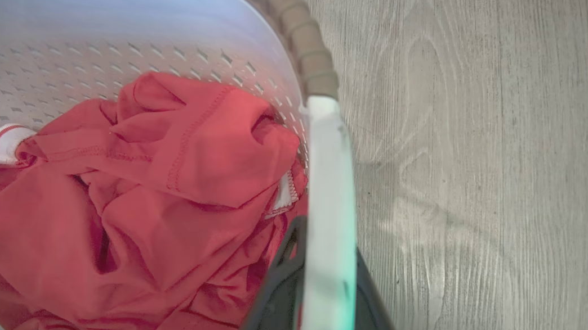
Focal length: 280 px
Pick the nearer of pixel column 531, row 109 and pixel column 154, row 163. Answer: pixel column 154, row 163
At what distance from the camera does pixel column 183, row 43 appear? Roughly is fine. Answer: 14 cm
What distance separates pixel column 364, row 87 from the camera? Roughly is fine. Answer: 25 cm
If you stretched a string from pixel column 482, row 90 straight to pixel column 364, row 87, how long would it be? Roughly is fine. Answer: 11 cm
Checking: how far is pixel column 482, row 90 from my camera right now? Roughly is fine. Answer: 24 cm
